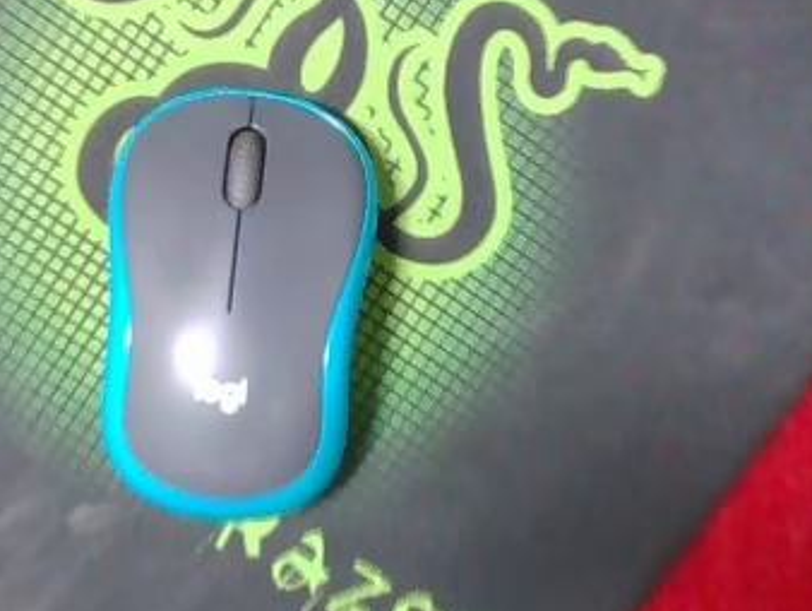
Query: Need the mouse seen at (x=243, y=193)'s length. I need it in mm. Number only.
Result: 94
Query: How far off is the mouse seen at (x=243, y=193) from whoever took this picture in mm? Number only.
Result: 306
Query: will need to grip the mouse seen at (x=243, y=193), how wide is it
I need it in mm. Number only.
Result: 53
